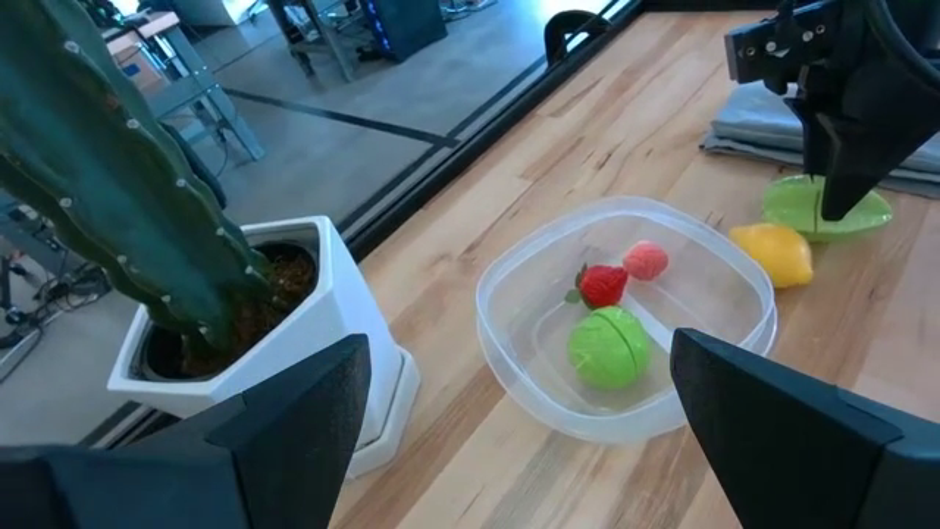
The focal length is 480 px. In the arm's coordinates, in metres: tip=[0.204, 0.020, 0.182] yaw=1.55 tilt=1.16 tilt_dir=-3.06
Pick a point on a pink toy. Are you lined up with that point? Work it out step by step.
Pink toy: pixel (645, 260)
Where the gripper would land if it went straight down: below the image
Offset right in the image ≈ 0.078 m
Offset up in the image ≈ 0.197 m
Image right, in the arm's axes = (cos(yaw), sin(yaw)) = (cos(1.55), sin(1.55)) = (0.021, 1.000)
Image up, in the arm's axes = (-sin(yaw), cos(yaw)) = (-1.000, 0.021)
Move = offset right × image right + offset up × image up = 0.078 × (0.021, 1.000) + 0.197 × (-1.000, 0.021) = (-0.195, 0.082) m
New position = tip + move = (0.204, 0.020) + (-0.195, 0.082) = (0.009, 0.102) m
Length of the move = √((-0.195)² + 0.082²) = 0.212 m
Lined up (within 0.02 m)? 0.212 ≥ 0.02, so no
